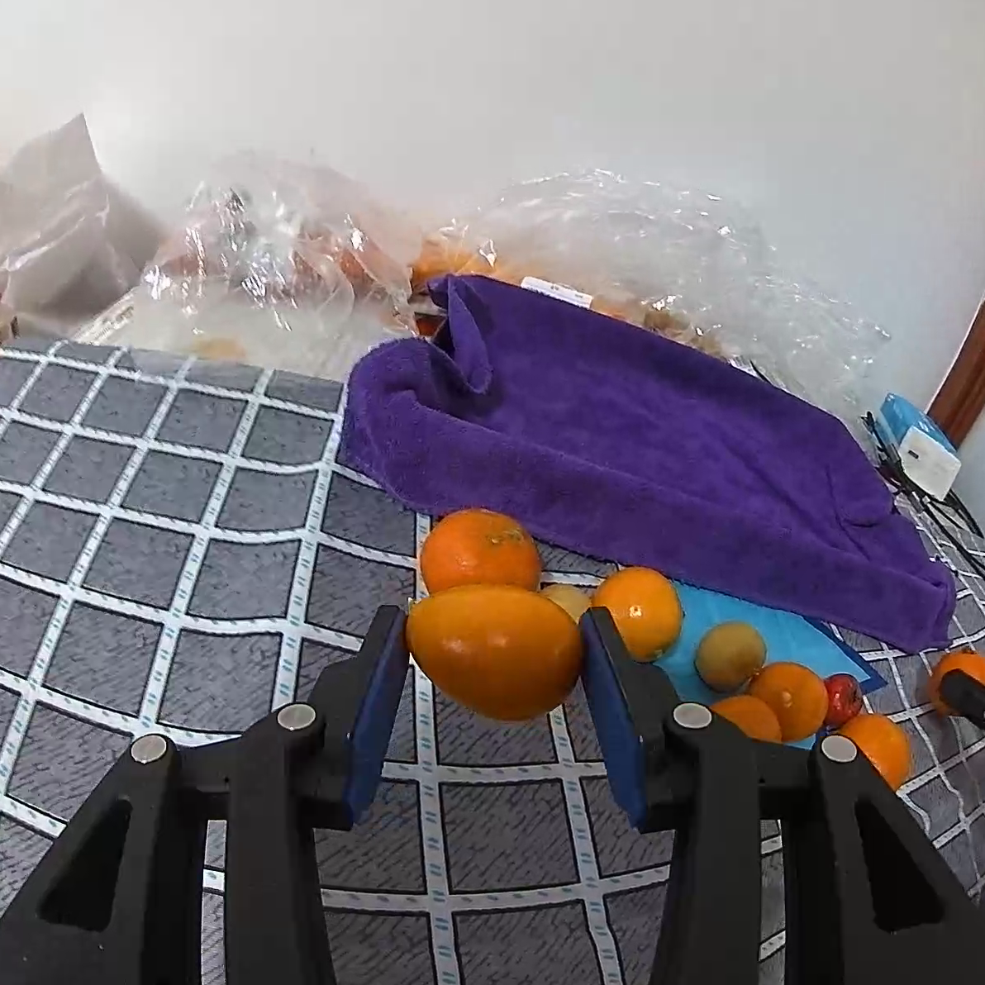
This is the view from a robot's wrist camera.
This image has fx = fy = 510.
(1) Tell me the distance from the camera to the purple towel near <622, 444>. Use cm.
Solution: 27.8
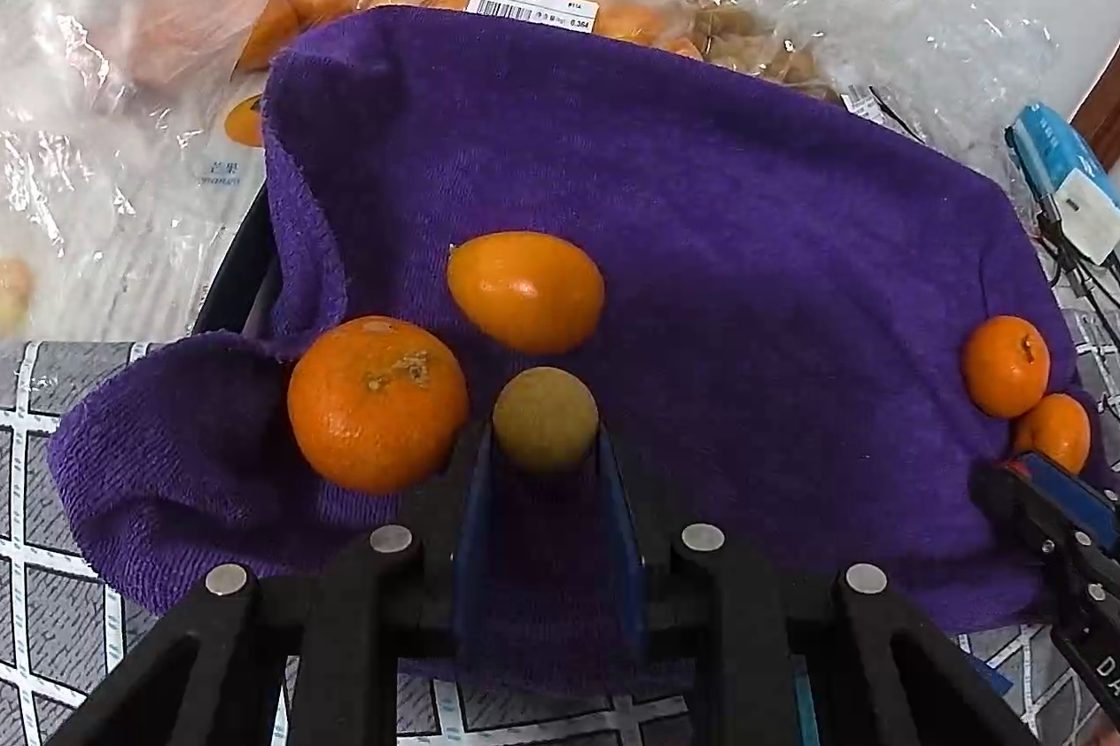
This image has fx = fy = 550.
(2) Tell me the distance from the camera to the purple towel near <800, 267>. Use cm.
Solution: 19.2
